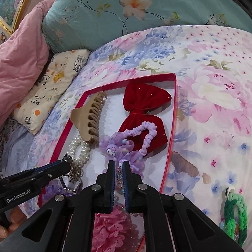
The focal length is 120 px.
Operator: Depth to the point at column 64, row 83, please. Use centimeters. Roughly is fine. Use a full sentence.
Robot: Seen from the camera, the point at column 64, row 83 lies at a depth of 44 centimeters.
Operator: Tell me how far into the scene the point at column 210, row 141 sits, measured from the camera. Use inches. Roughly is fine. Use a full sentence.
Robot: The point at column 210, row 141 sits 5 inches from the camera.
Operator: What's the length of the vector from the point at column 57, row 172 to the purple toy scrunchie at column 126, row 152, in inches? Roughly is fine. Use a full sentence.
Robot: The vector from the point at column 57, row 172 to the purple toy scrunchie at column 126, row 152 has a length of 4 inches.
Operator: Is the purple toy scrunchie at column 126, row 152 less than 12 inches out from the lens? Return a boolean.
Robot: True
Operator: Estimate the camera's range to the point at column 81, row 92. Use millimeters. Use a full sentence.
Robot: Measured from the camera, the point at column 81, row 92 is 344 millimeters away.
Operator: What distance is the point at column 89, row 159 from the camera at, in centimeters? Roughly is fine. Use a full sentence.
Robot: In this image, the depth of the point at column 89, row 159 is roughly 19 centimeters.
